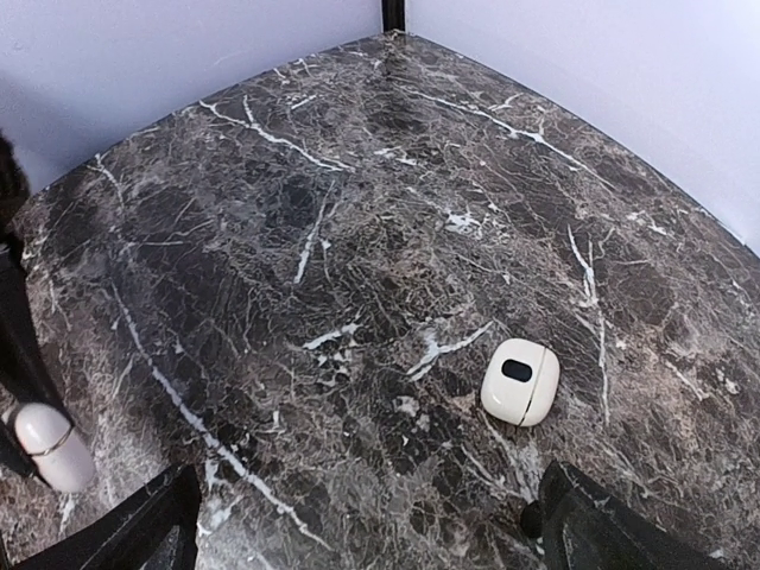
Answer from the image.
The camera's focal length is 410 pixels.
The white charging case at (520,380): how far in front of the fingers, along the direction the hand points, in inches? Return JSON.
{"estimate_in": 4.5}
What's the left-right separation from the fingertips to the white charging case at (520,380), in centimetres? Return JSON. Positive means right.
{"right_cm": 8.7}
